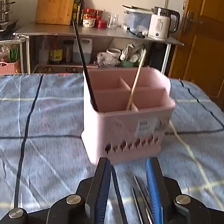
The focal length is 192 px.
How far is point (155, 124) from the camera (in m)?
0.332
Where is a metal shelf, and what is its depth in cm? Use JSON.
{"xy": [98, 32], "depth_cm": 125.7}
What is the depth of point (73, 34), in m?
1.133
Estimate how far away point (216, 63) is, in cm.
165.4
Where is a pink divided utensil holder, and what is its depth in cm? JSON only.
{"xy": [129, 113], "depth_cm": 29.0}
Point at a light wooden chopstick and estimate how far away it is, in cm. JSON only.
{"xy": [135, 82], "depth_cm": 32.0}
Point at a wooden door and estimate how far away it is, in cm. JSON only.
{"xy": [219, 4], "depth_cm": 131.1}
